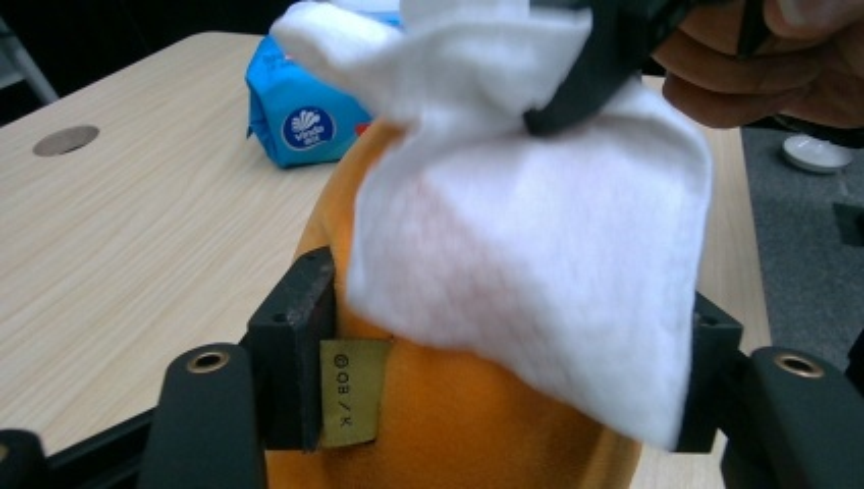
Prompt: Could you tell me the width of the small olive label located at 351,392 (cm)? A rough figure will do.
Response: 1

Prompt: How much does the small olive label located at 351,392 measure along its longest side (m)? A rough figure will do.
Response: 0.02

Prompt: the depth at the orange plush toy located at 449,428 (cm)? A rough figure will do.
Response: 7

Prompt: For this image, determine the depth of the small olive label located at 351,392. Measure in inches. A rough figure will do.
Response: 3

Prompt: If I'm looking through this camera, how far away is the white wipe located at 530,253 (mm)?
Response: 77

